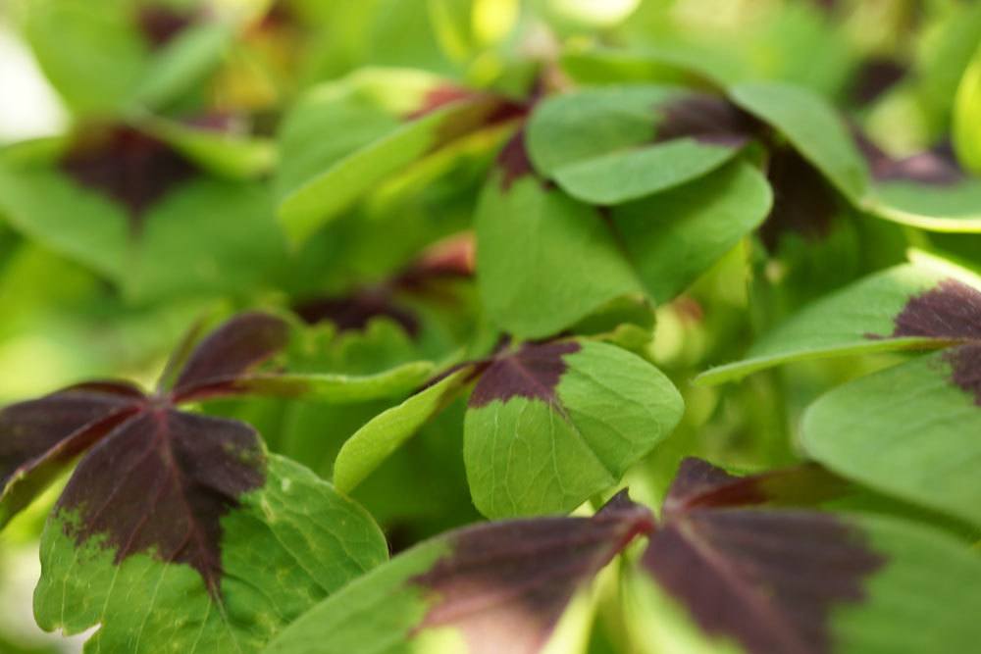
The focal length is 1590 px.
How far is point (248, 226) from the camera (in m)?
0.245
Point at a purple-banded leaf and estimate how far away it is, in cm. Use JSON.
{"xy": [852, 322], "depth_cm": 17.2}
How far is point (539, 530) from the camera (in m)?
0.153
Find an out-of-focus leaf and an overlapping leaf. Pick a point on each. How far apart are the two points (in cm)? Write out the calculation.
Out-of-focus leaf: at (632, 140), depth: about 20.0 cm
Overlapping leaf: at (535, 426), depth: about 17.0 cm
Offset across the image: about 3.6 cm
Depth offset = 20.0 - 17.0 = 3.0 cm
Straight-line distance = sqrt(offset across the image^2 + depth offset^2) = sqrt(3.6^2 + 3.0^2) = 4.7 cm
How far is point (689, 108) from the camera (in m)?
0.203
